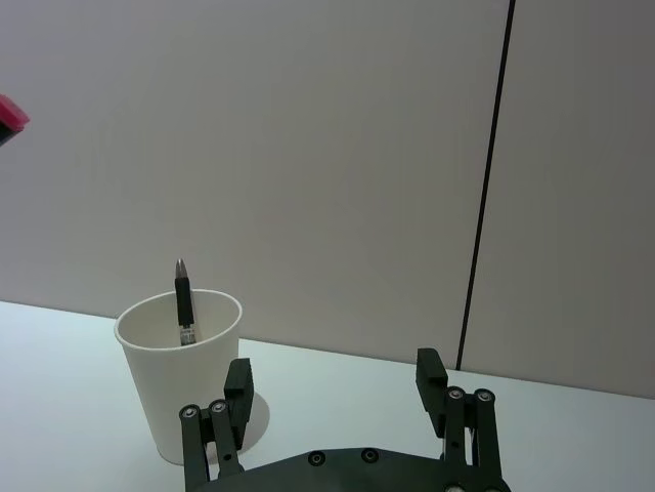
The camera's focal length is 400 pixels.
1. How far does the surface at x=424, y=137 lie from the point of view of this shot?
Around 360 millimetres.
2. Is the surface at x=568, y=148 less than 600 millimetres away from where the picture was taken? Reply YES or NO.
YES.
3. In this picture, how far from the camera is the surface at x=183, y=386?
Around 274 millimetres.
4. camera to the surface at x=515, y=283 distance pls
Around 385 millimetres.
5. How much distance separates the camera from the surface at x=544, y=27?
Around 309 millimetres.
